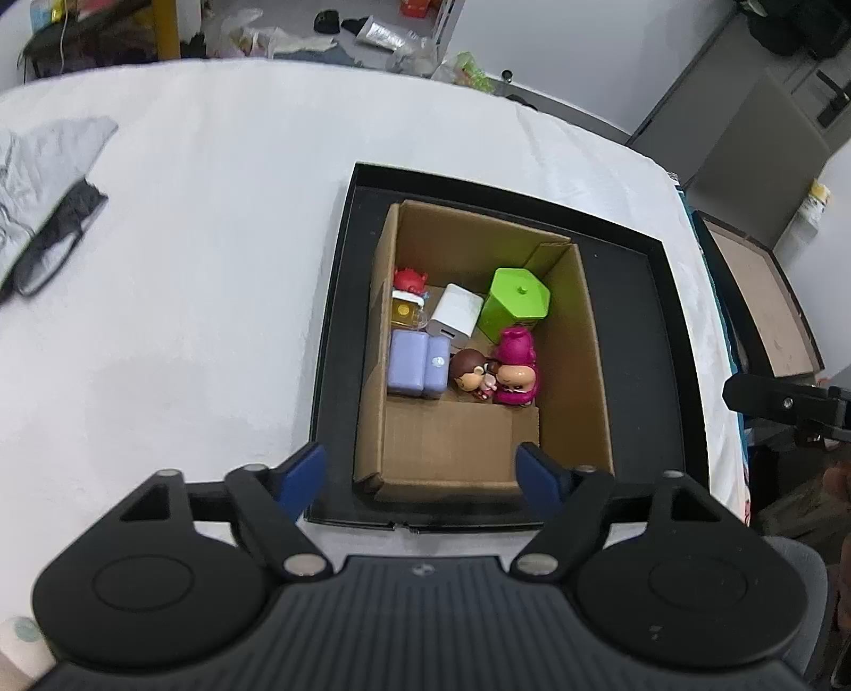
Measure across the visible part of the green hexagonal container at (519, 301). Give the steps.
Physical span: about 5.2 cm
Opposite edges: (486, 298), (545, 317)
Span in pixels = sqrt((545 - 486)^2 + (317 - 298)^2) = 62 px
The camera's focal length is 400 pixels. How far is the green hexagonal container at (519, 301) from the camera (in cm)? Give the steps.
Depth = focal length * physical span / span in pixels = 400 * 5.2 / 62 = 33.5 cm
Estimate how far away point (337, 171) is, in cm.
41.2
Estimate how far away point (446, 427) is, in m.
0.311
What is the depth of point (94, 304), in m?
0.289
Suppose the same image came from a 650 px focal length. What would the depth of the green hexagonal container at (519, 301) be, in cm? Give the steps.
Depth = focal length * physical span / span in pixels = 650 * 5.2 / 62 = 54.5 cm
